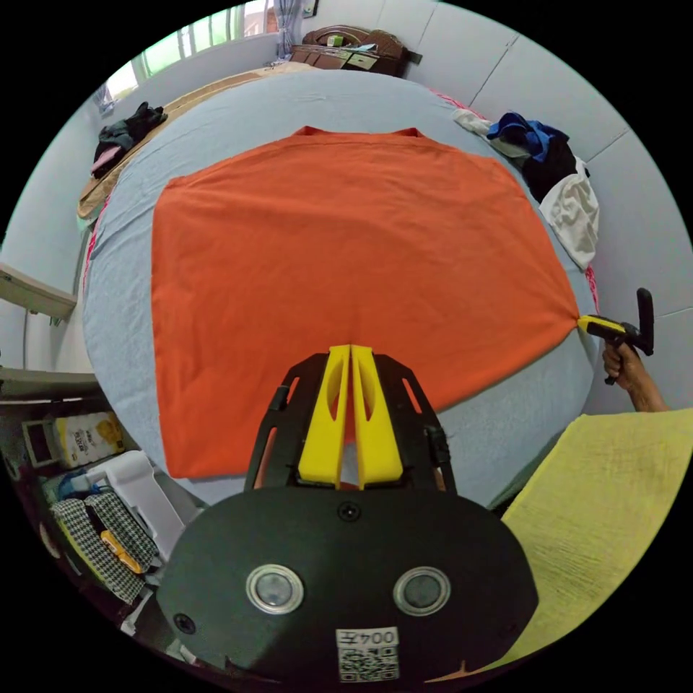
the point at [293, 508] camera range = 1.8 inches.
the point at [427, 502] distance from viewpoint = 1.8 inches.
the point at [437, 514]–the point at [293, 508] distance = 1.6 inches.
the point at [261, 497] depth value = 1.9 inches.
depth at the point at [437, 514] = 1.7 inches.
